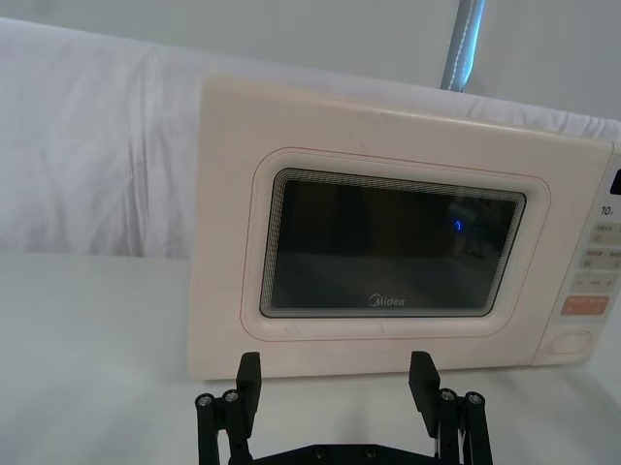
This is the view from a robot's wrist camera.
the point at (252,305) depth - 306mm
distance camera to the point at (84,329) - 391mm
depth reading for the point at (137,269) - 532mm
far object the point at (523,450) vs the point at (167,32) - the point at (167,32)
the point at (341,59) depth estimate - 844mm
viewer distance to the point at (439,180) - 309mm
